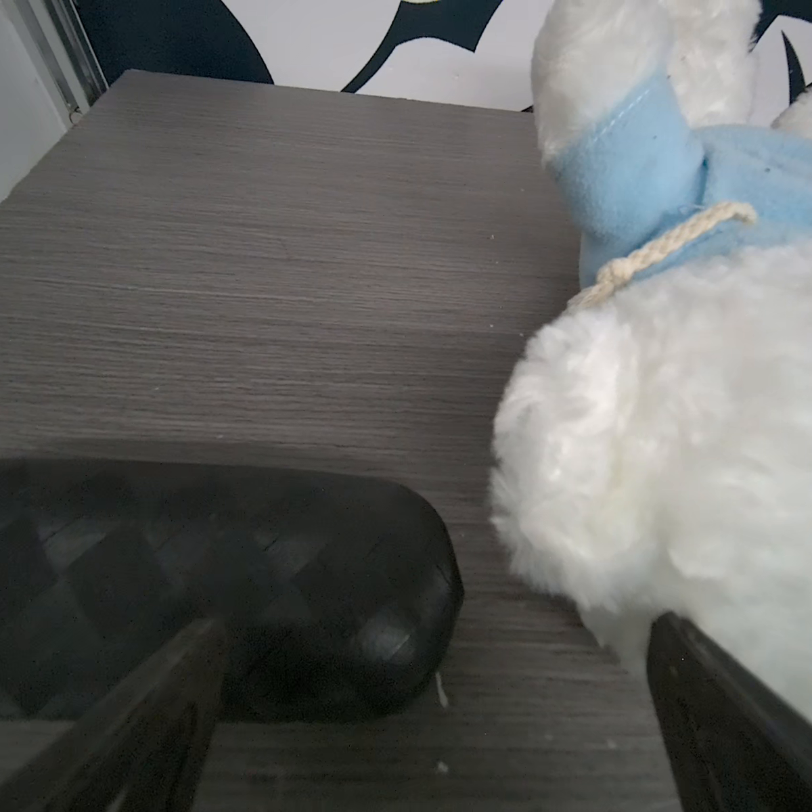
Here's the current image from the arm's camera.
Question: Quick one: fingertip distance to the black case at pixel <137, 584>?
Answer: ~7.4cm

